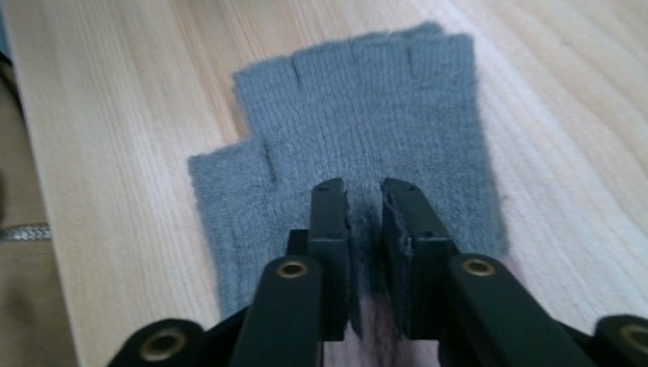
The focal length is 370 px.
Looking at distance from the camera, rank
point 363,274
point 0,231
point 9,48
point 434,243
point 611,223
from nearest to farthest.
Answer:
point 434,243
point 363,274
point 611,223
point 0,231
point 9,48

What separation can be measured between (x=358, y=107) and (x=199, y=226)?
0.080 meters

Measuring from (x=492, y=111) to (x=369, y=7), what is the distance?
7.4 cm

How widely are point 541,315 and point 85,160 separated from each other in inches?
7.13

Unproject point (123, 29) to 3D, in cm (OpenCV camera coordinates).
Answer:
(-9.9, -7.6, 18.4)

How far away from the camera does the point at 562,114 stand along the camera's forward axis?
14.7cm

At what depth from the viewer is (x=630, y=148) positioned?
0.460ft

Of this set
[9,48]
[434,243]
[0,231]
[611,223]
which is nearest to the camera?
[434,243]

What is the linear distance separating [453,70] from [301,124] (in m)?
0.067

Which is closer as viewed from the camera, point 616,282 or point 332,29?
point 616,282

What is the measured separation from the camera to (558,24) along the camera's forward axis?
157 millimetres

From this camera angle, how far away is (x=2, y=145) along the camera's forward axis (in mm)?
183

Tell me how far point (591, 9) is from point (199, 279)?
0.201 m

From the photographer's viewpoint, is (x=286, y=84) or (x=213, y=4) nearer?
(x=286, y=84)

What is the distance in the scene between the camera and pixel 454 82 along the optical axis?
0.148 metres

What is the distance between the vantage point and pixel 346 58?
15.1cm

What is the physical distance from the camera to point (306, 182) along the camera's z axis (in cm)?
12.4

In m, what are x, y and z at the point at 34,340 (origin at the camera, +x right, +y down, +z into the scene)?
(-0.120, 0.065, 0.155)

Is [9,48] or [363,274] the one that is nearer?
[363,274]

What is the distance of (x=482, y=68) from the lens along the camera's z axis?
156 mm

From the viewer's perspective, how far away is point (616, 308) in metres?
0.126

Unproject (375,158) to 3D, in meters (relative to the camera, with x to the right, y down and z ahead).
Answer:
(0.018, -0.008, 0.127)
